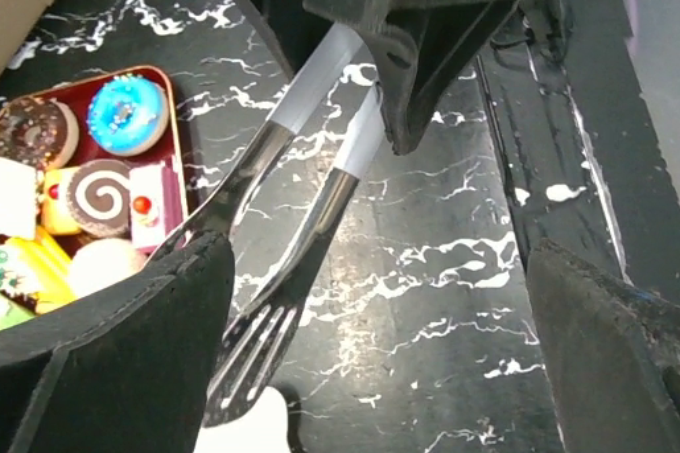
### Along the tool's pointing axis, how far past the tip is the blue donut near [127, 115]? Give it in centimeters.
25.9 cm or so.

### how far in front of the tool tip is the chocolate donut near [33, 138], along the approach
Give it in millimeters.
That'd be 252 mm.

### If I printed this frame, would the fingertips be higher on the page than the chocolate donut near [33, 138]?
No.

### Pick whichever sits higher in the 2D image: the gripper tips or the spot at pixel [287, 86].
The spot at pixel [287, 86] is higher in the 2D image.

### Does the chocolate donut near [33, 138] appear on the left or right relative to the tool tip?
That's left.

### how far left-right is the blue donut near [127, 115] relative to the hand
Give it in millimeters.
213 mm left, approximately.

